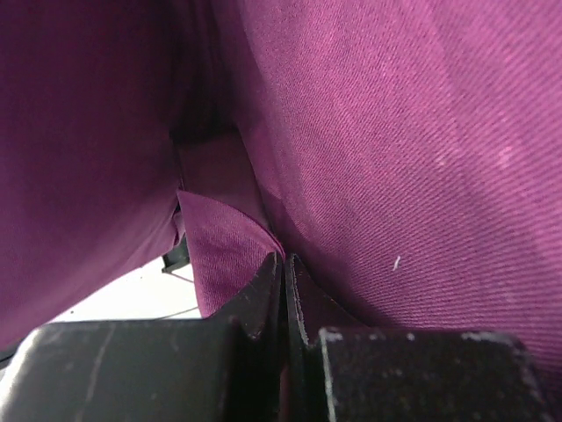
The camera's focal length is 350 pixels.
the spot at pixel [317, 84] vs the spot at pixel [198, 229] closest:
spot at pixel [317, 84]
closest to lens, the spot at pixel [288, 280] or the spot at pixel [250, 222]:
spot at pixel [288, 280]
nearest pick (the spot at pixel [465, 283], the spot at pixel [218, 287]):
spot at pixel [465, 283]
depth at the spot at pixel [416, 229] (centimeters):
8
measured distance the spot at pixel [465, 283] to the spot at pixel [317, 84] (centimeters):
7
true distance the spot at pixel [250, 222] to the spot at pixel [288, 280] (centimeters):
4
